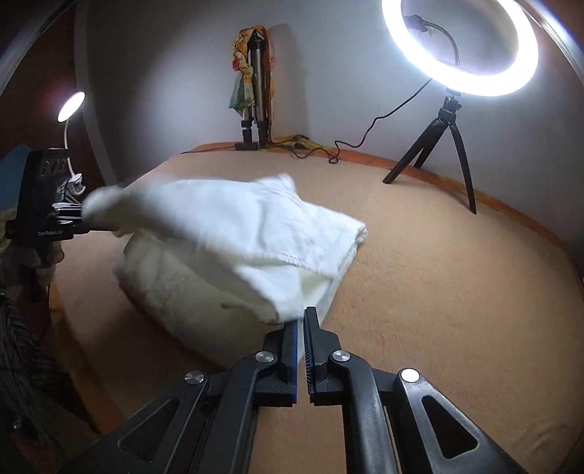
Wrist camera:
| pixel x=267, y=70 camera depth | 15.5 in |
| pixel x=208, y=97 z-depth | 21.5 in |
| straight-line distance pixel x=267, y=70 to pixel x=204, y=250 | 20.1 in |
